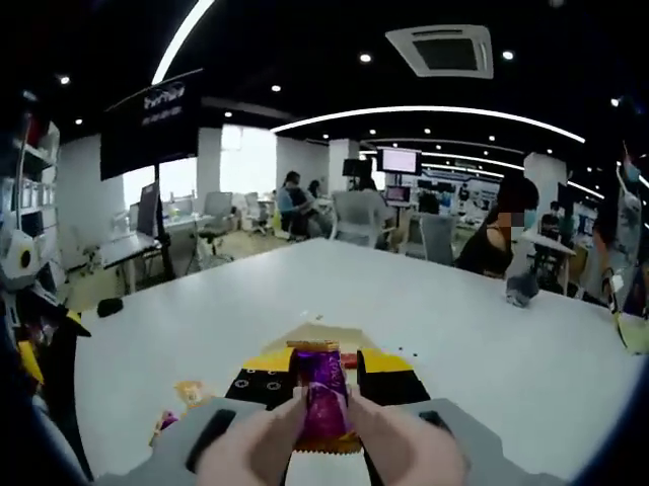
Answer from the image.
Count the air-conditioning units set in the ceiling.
One unit
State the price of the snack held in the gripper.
Can't tell from the photo
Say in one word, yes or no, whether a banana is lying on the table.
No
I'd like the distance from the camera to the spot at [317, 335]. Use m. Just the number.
0.39
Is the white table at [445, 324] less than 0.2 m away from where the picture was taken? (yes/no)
no
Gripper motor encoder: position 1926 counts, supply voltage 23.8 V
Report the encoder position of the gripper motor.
The gripper motor encoder position is 1926 counts.
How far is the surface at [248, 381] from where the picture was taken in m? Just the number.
0.07
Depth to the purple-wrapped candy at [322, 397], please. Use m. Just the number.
0.09
